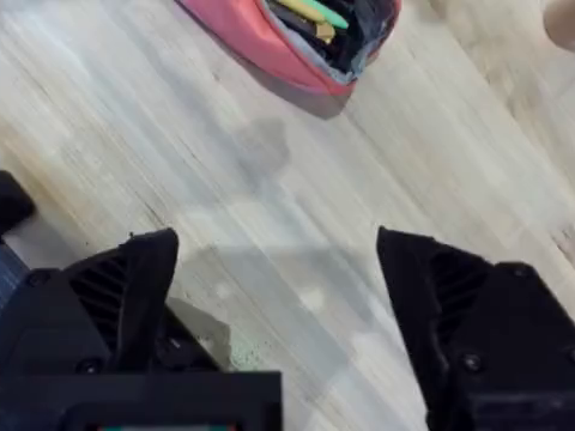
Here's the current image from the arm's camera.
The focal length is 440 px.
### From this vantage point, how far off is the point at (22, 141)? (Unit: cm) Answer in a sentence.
That's 37.9 cm.

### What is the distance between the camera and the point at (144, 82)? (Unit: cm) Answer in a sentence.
Its depth is about 39.3 cm.

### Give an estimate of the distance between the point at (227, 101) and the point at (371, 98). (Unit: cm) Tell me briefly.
Approximately 14.0 cm.

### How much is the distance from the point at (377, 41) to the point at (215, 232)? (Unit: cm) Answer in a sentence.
It comes to 22.3 cm.

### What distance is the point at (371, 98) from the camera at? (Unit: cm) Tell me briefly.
About 42.5 cm.

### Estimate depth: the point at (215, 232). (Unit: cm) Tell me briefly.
Roughly 40.6 cm.

